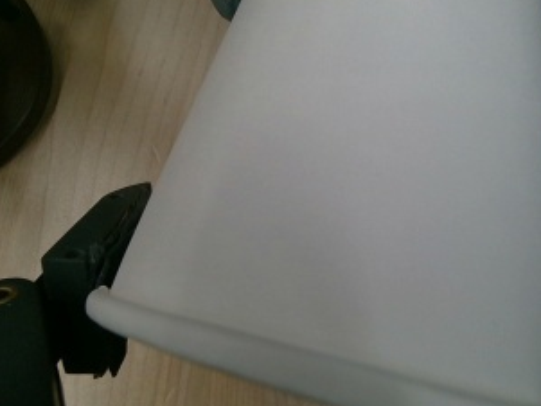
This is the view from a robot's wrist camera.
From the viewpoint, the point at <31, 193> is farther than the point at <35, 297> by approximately 0.093 metres.
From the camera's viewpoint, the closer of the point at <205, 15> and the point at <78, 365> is the point at <78, 365>.
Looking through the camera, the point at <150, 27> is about 0.183 metres away.
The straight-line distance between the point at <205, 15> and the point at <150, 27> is 0.028 metres.
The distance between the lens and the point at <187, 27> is 0.186 metres.
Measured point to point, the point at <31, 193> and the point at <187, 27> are 0.104 metres apart.
